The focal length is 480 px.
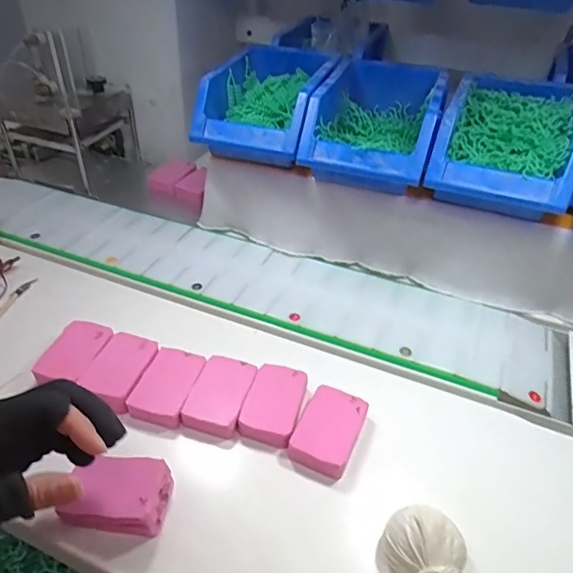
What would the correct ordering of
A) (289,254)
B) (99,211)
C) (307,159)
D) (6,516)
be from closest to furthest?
(6,516)
(307,159)
(289,254)
(99,211)

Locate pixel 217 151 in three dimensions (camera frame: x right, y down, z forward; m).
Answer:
(-0.079, -0.154, 0.551)

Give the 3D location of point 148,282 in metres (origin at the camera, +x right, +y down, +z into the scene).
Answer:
(-0.157, -0.004, 0.532)

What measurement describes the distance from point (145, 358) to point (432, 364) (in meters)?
0.27

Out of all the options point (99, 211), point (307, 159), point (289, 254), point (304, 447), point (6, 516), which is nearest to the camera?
point (6, 516)

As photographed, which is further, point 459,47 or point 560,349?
point 459,47

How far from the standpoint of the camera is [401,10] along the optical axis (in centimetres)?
71.7

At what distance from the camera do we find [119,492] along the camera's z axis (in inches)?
12.19

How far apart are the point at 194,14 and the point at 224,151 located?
10.09 inches

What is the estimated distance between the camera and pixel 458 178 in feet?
1.52

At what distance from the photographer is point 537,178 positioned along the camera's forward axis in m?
0.45

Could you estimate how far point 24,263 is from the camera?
1.804 feet

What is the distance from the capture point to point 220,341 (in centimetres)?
50.3

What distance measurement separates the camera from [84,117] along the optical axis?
64.2 centimetres

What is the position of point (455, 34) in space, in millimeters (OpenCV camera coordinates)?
(248, -370, 744)

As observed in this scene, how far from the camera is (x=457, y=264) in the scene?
1.758ft

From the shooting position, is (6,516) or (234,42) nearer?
(6,516)

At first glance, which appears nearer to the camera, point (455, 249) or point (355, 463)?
point (355, 463)

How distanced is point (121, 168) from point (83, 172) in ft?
0.22

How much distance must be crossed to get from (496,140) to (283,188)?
0.22 metres

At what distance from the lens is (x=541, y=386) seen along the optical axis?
1.467 feet

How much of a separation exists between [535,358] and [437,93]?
28.1 cm

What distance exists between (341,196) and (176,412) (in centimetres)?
29.1
